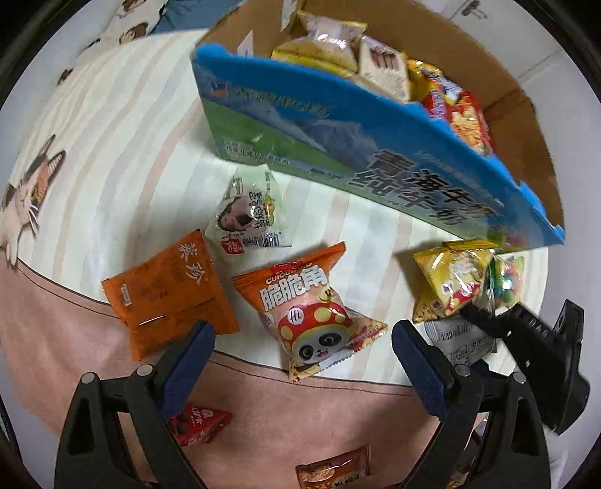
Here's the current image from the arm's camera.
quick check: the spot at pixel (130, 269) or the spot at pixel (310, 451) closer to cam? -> spot at pixel (130, 269)
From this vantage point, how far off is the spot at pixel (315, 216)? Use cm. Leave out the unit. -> 17.1
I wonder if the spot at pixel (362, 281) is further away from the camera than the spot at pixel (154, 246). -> Yes.
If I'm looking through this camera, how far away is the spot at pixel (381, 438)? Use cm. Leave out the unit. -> 17.9
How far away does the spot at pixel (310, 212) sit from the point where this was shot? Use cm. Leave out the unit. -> 17.0
